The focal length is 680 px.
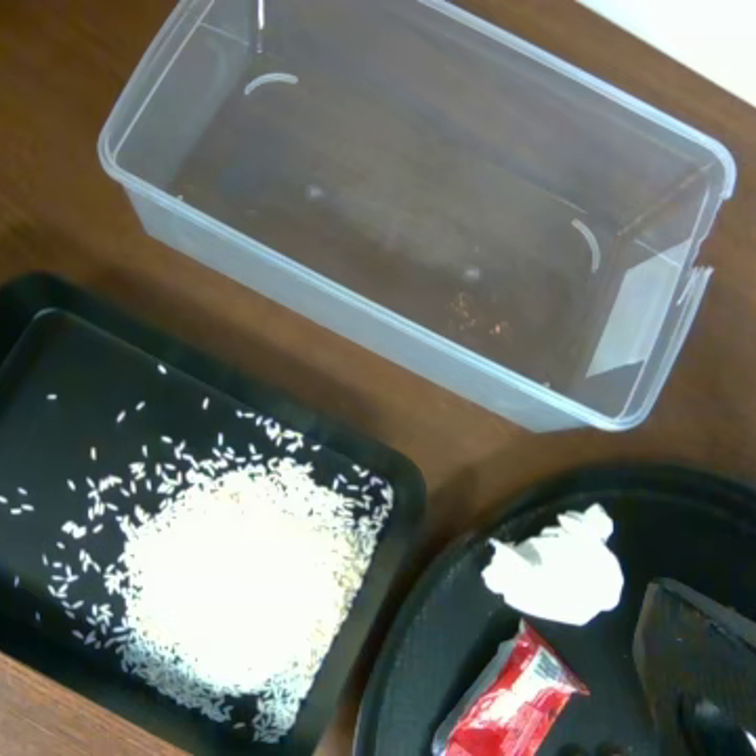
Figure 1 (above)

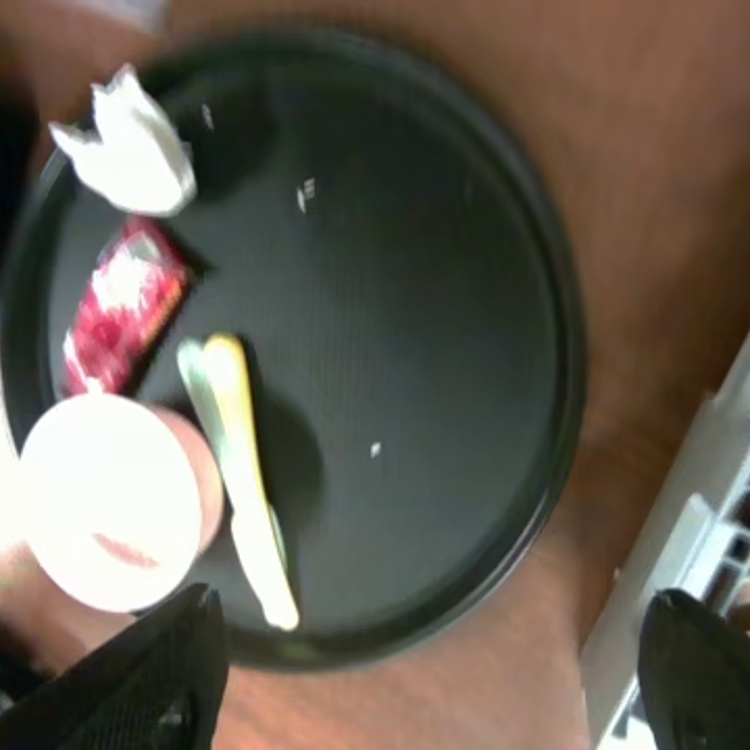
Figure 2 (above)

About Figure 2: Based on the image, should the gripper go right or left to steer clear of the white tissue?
right
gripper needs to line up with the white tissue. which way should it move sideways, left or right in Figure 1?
right
